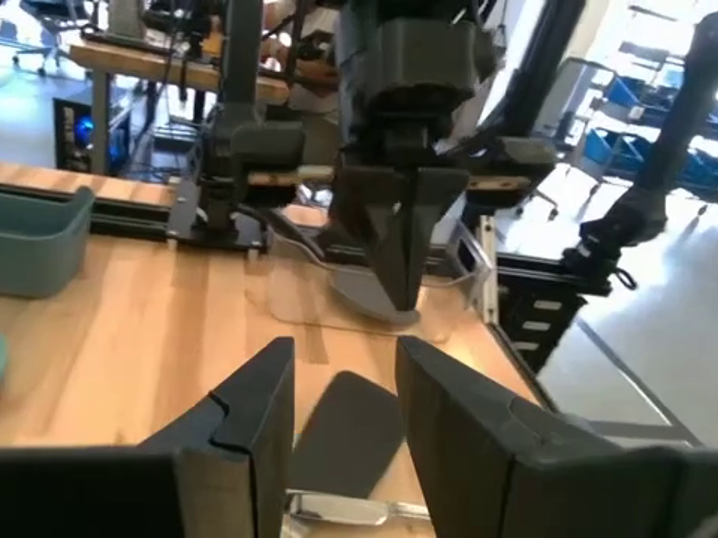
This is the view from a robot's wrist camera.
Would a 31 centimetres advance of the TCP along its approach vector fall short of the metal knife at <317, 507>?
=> no
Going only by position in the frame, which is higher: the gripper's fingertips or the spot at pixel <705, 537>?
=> the gripper's fingertips
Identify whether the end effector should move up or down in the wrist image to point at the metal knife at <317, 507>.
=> down
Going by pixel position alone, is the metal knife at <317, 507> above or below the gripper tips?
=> below
